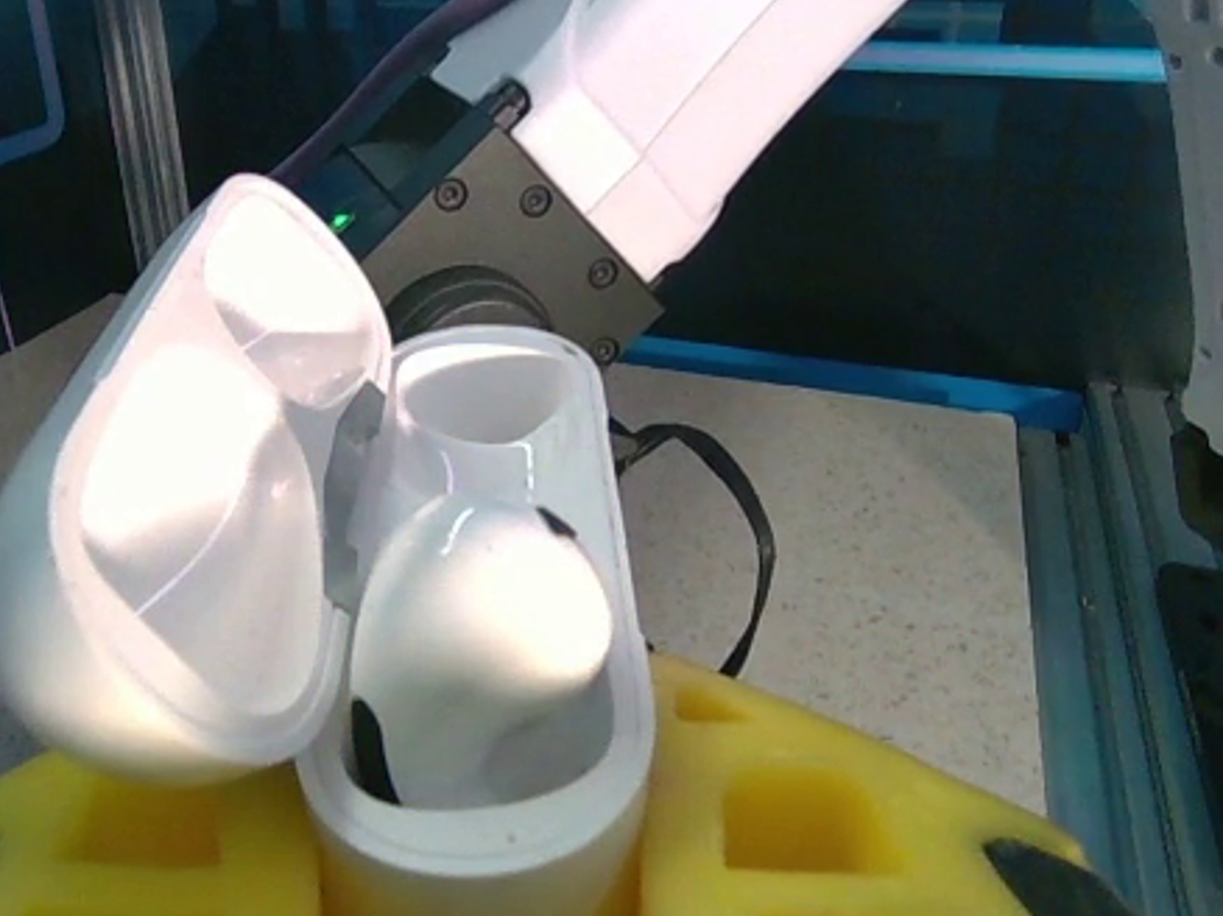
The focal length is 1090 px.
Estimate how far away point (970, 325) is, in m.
0.729
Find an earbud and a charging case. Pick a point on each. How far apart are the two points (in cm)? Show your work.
Earbud: at (484, 615), depth ≈ 6.0 cm
Charging case: at (194, 515), depth ≈ 6.3 cm
Difference in the image plane ≈ 1.7 cm
Depth difference = 6.3 - 6.0 = 0.3 cm
Distance = √(difference in the image plane² + depth difference²) = √(1.7² + 0.3²) = 1.7 cm
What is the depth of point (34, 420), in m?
0.725
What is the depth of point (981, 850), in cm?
5.9
